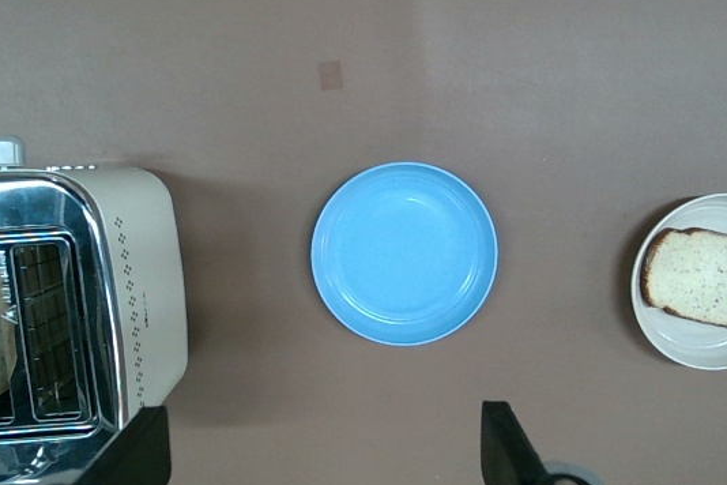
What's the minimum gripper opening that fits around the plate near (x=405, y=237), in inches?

7.9

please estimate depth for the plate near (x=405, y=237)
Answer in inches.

22.7

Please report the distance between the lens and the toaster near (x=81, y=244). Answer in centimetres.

39.5

